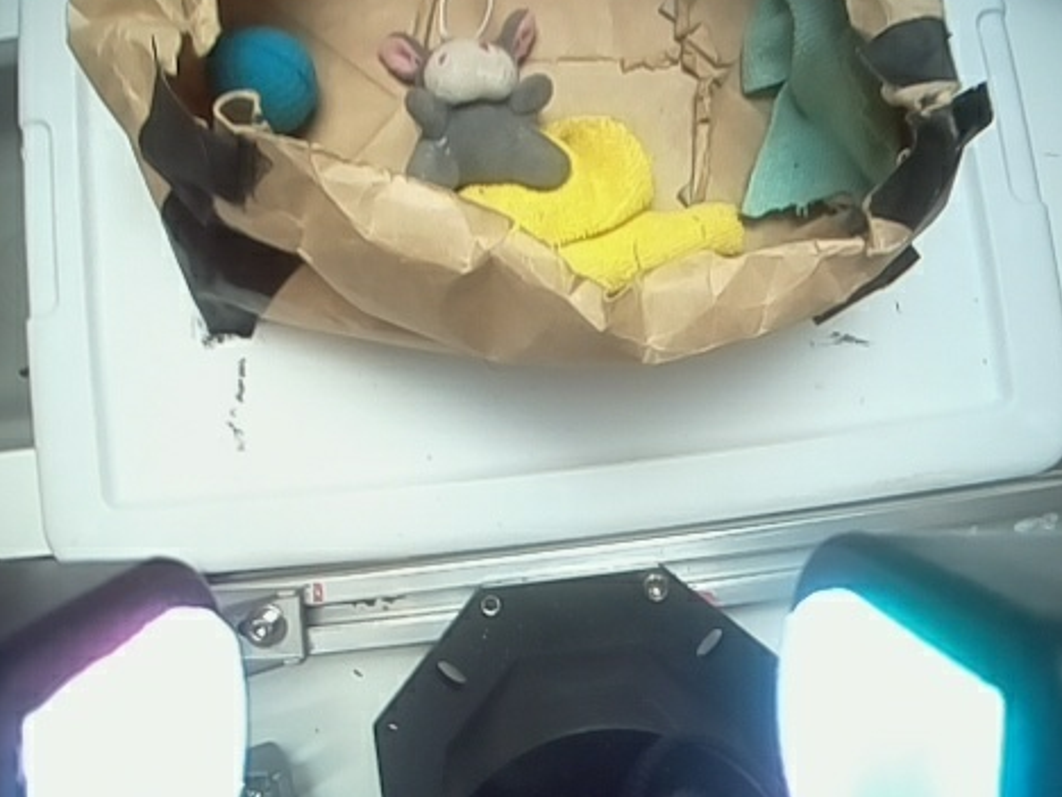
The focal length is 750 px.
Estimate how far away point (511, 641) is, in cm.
25.7
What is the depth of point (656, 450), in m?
0.29
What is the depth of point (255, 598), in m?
0.29
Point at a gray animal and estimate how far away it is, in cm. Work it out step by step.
Pixel: (470, 103)
Endpoints: (417, 123), (550, 94)
Size in pixels = sqrt((550 - 417)^2 + (123 - 94)^2) = 136 px
True size: about 4.9 cm
Depth = focal length * true size / size in pixels = 750 * 4.9 / 136 = 27.0 cm
